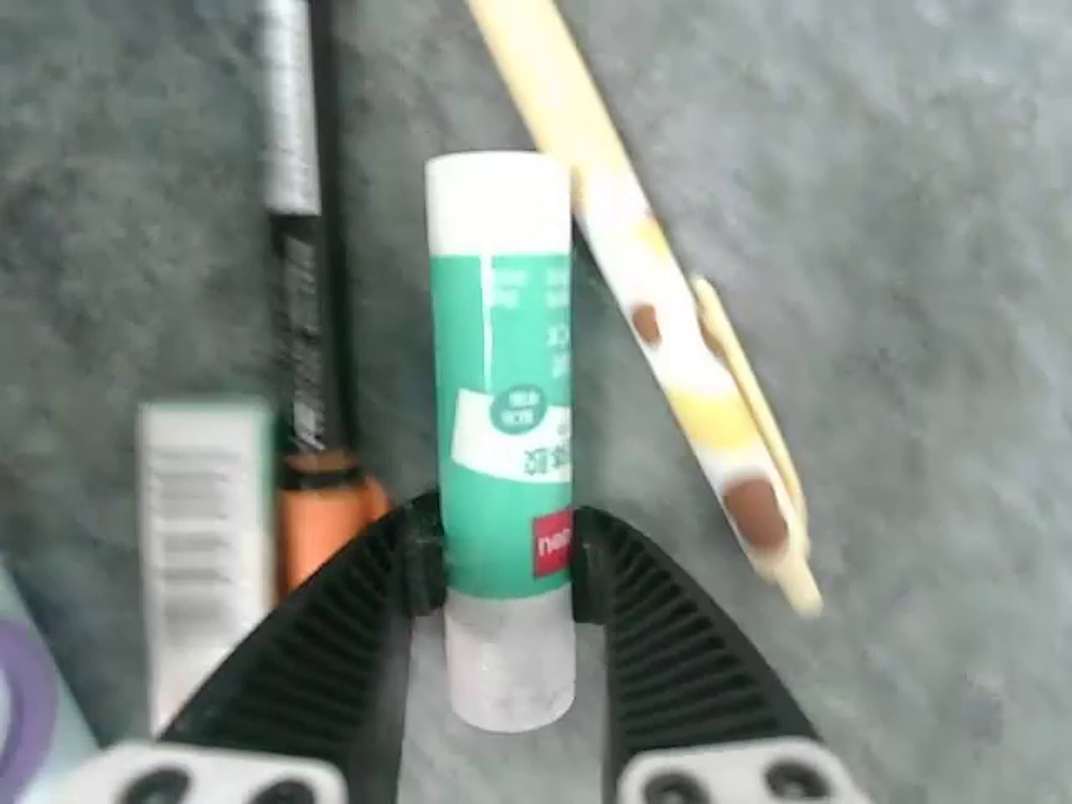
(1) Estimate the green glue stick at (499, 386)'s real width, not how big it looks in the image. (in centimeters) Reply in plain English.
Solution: The green glue stick at (499, 386) is roughly 1.9 centimeters across.
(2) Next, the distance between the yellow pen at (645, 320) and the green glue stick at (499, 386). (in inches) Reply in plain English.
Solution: Taking depth into account, the yellow pen at (645, 320) and the green glue stick at (499, 386) are 1.1 inches apart.
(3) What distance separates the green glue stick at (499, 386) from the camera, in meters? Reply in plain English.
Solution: In this image, the depth of the green glue stick at (499, 386) is roughly 0.100 meters.
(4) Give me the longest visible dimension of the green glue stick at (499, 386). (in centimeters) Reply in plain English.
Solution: In the real world, the longest dimension of the green glue stick at (499, 386) is about 8.2 centimeters.
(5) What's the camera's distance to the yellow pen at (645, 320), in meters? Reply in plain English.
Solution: The range from the camera to the yellow pen at (645, 320) is 0.114 meters.
